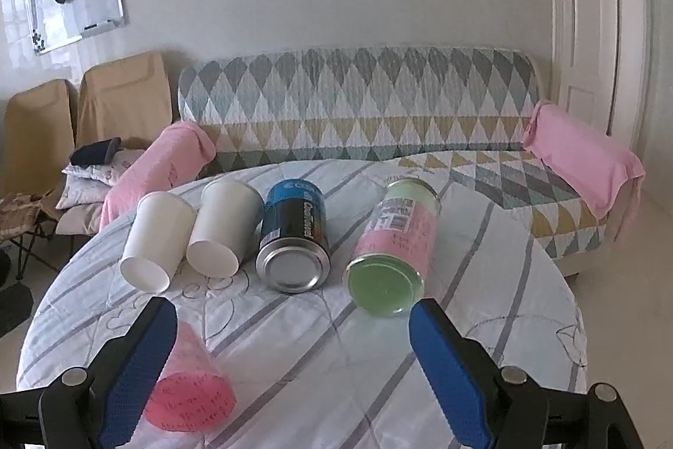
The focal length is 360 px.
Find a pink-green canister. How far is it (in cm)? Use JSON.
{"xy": [387, 272], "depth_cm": 25.7}
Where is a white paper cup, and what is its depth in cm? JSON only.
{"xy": [159, 235], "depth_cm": 32.8}
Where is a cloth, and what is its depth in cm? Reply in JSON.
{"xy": [182, 150], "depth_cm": 119.3}
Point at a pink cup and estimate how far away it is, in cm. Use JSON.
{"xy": [191, 399], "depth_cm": 19.2}
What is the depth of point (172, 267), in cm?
32.2
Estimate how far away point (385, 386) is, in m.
0.221
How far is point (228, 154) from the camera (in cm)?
141.3
